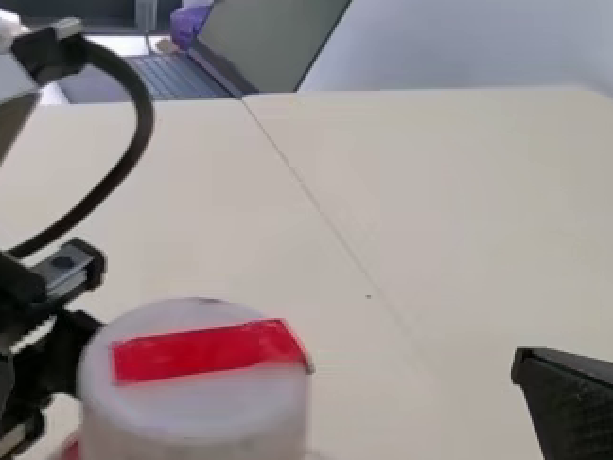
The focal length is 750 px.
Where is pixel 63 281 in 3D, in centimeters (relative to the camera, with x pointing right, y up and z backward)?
(-6.2, -1.3, -18.6)

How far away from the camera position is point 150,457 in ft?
0.354

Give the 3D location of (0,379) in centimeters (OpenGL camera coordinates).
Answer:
(-3.9, -1.9, -9.0)

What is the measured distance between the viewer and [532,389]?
0.340 feet

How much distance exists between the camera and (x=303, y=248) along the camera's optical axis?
49.9 cm

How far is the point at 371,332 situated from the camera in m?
0.430

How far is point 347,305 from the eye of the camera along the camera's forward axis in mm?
450

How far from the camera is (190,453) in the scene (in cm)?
10.7

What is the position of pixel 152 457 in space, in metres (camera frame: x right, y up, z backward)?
(-0.023, -0.034, -0.108)

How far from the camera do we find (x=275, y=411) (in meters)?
0.113

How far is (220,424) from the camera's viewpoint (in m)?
0.108

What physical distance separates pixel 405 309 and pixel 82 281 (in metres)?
0.288

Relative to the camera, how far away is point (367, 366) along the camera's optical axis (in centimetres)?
40.3
